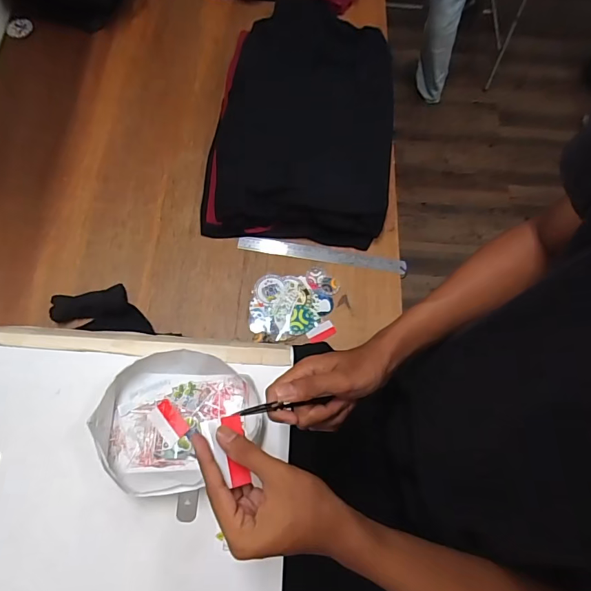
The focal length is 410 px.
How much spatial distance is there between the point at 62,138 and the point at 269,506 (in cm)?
88.7

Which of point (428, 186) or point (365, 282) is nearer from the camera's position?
point (365, 282)

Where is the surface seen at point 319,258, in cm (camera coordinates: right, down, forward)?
(4.6, -7.0, 79.6)

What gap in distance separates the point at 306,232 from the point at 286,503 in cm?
55.5

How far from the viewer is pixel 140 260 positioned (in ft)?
2.538

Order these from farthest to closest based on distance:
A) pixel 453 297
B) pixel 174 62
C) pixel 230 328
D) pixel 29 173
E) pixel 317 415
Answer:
pixel 174 62 > pixel 29 173 > pixel 230 328 > pixel 453 297 > pixel 317 415

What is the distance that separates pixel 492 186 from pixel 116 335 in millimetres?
1738

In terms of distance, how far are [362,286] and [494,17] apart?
2.087 m

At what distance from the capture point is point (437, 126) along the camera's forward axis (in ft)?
6.216

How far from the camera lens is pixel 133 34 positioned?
3.092 feet

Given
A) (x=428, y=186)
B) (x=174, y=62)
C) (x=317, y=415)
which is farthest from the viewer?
(x=428, y=186)

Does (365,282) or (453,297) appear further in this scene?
(365,282)

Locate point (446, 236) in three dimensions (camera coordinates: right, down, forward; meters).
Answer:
(0.629, -0.243, 1.710)

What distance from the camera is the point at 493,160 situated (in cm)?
184.6

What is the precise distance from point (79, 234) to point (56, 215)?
69mm

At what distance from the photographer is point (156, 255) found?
77.5cm

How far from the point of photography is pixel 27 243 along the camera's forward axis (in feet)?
2.581

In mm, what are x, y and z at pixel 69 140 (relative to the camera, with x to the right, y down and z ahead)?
(-478, -328, 879)

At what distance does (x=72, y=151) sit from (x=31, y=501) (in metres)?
0.684

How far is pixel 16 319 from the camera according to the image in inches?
28.75

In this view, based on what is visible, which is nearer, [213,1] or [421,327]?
[421,327]

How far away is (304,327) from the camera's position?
0.742 metres

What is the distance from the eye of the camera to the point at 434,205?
5.772 feet
